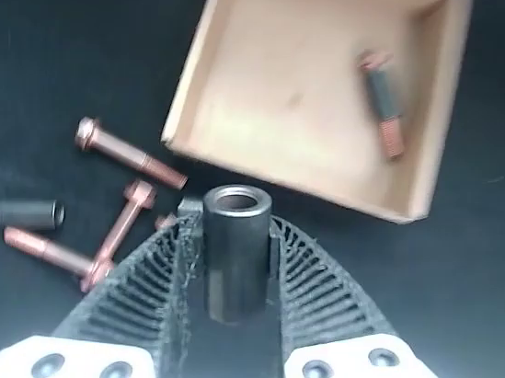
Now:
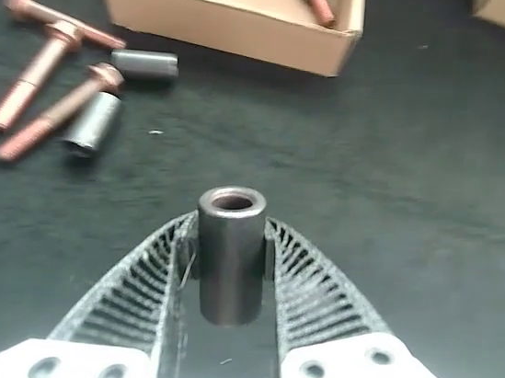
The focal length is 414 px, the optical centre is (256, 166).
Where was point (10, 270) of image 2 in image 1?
out of view
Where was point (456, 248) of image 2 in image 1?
out of view
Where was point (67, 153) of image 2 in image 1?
hidden
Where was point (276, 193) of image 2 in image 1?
hidden
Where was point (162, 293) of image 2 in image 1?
on the gripper
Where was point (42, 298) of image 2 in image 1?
out of view
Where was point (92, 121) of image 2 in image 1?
hidden
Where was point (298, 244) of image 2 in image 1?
on the gripper
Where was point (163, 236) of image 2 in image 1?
on the gripper
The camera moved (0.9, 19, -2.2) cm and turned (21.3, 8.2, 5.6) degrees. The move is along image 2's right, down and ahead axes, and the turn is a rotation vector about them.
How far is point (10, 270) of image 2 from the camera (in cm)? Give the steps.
In image 1: out of view, so can't triangulate
Depth ≈ 20.0 cm
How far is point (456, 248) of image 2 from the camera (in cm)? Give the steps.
In image 1: out of view, so can't triangulate
Depth ≈ 24.3 cm
